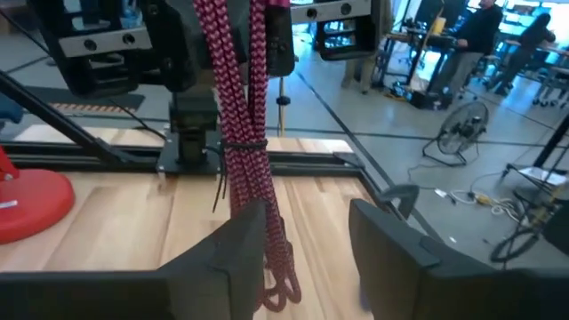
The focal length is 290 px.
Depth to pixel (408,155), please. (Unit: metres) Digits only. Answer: 2.884
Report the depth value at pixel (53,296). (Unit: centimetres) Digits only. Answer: 3.5
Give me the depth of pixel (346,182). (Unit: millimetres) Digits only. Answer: 634
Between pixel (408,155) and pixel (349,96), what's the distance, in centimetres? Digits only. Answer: 175.7
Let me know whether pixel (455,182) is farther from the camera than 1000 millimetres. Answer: yes
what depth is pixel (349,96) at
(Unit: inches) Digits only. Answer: 171.6
